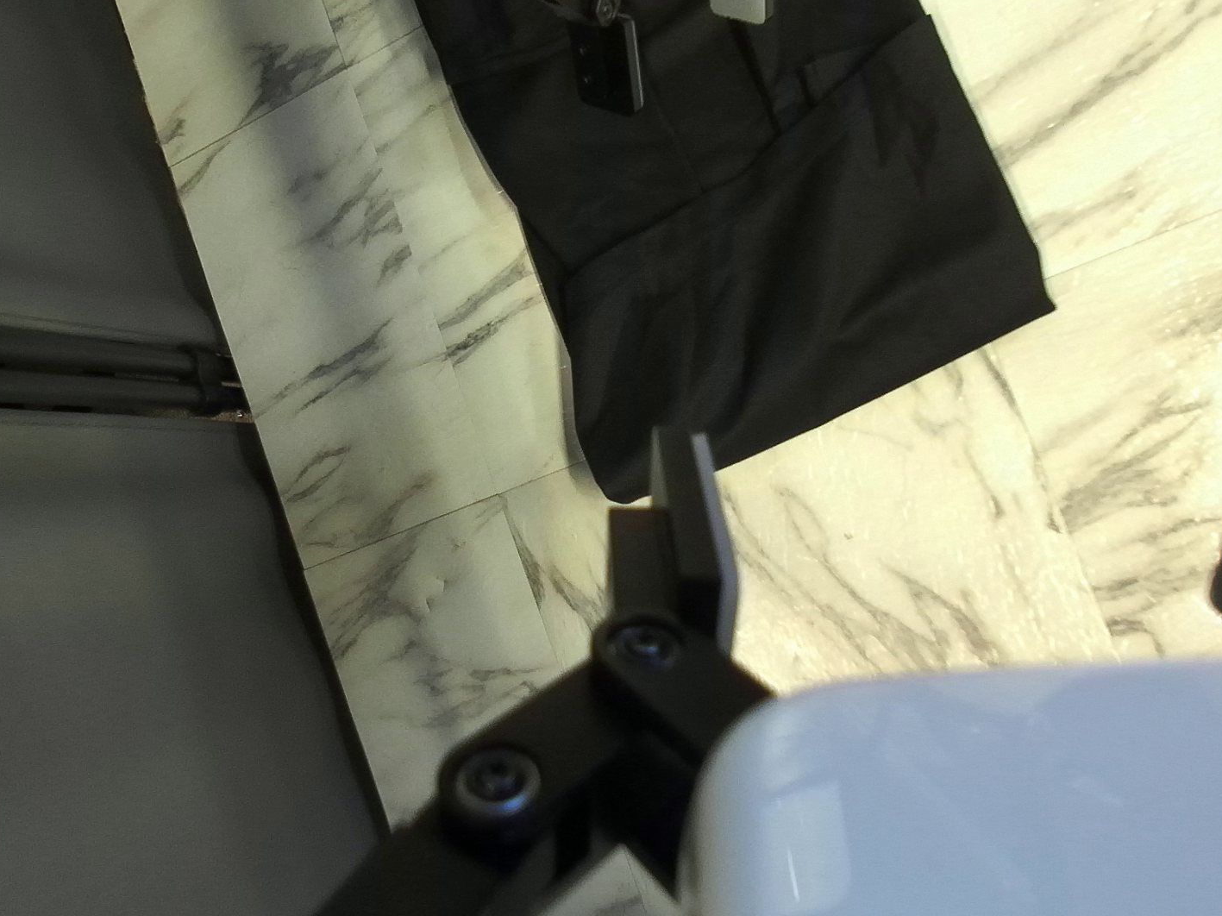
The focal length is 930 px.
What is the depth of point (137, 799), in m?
0.48
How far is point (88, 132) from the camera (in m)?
0.65
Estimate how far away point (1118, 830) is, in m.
0.06
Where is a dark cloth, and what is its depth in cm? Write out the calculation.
Location: (780, 241)
Opposite edges: (527, 240), (956, 81)
Size in the image = √((956 - 527)² + (240 - 81)²) = 458 px
Physical size ≈ 26.0 cm
Depth = focal length × physical size / size in the image = 930 × 26.0 / 458 = 52.8 cm
